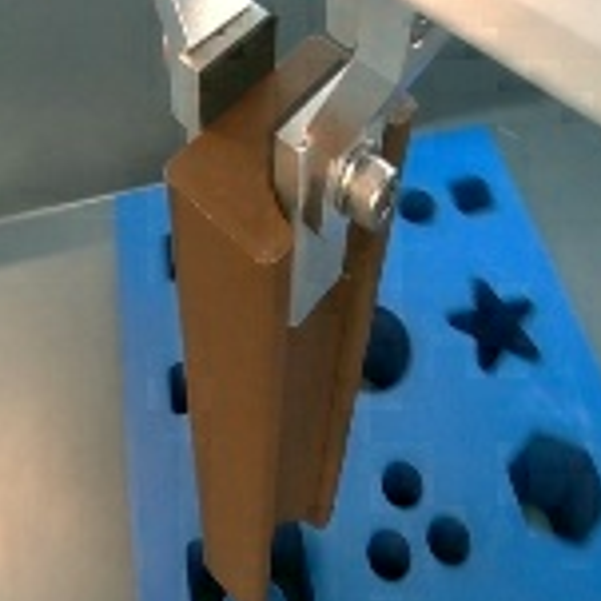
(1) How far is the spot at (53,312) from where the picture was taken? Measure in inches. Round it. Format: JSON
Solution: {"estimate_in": 15}
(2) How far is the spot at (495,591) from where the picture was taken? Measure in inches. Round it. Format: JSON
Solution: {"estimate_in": 10}
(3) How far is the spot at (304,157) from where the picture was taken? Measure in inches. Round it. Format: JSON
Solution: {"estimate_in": 4}
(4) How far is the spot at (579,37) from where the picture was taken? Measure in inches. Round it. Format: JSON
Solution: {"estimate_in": 3}
